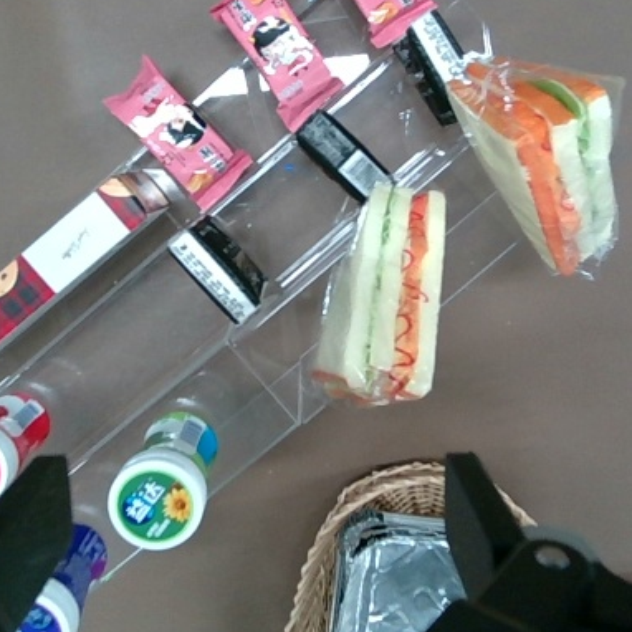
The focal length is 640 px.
From the hand's current position, the sandwich at pixel <374, 359> is to the right.
Looking through the camera, the sandwich at pixel <374, 359> is about 0.338 meters away.
